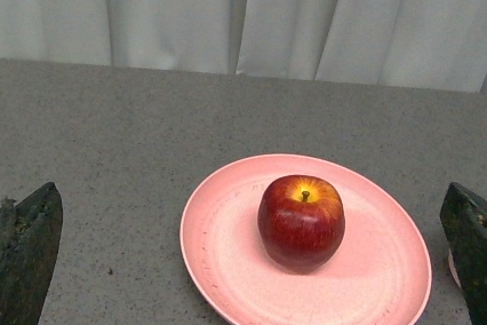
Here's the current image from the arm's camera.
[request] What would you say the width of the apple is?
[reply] 0.074 meters or so.
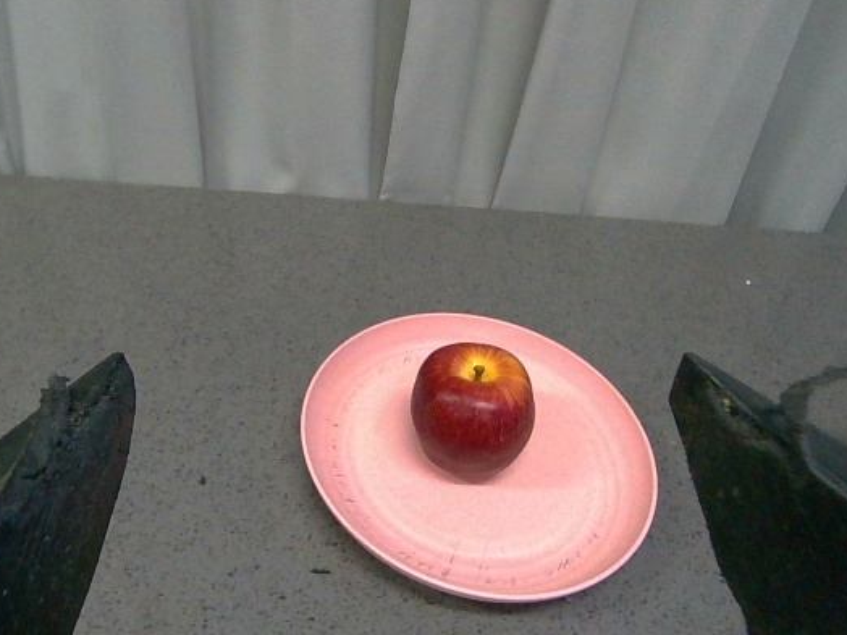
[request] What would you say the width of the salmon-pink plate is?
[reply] 0.222 meters or so.
